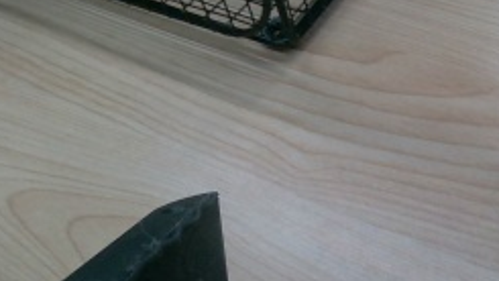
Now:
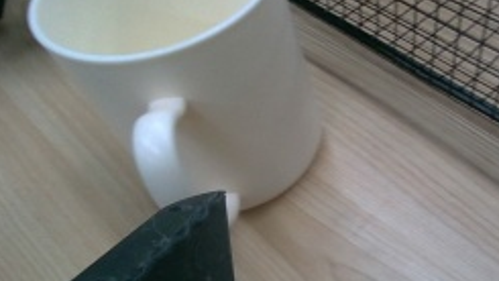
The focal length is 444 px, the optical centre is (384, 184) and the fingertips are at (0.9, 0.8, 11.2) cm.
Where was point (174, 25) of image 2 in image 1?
out of view
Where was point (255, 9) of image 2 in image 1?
out of view
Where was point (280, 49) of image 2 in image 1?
out of view
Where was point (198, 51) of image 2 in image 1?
out of view
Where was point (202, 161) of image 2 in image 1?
out of view
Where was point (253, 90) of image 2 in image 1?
out of view
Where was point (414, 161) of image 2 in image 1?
[36, 52]
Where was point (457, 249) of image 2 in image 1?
[64, 114]
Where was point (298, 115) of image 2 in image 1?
out of view
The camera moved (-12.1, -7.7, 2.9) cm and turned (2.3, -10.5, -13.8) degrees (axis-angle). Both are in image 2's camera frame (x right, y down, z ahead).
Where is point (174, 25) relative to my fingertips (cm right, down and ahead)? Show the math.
Match in image 1: out of view, so can't triangulate
Depth by eye ~ 18.8 cm
Right of the camera = (x - centre x) * depth / focal length = (174 - 384) * 18.8 / 444 = -8.9 cm
Down from the camera = (y - centre y) * depth / focal length = (25 - 184) * 18.8 / 444 = -6.7 cm
From the fingertips = (right, down, depth) - fingertips = (-8.9, -6.7, 18.8) - (0.9, 0.8, 11.2) = (-9.8, -7.5, 7.6) cm
If I closed now, would that point be between the fingertips? no
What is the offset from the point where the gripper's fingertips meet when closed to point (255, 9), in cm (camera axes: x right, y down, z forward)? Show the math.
Match in image 1: out of view, so can't triangulate
Depth by eye ~ 13.6 cm
Right of the camera = (x - centre x) * depth / focal length = (255 - 384) * 13.6 / 444 = -4.0 cm
Down from the camera = (y - centre y) * depth / focal length = (9 - 184) * 13.6 / 444 = -5.4 cm
From the fingertips = (right, down, depth) - fingertips = (-4.0, -5.4, 13.6) - (0.9, 0.8, 11.2) = (-4.9, -6.2, 2.4) cm
If I closed now, would that point be between the fingertips? no
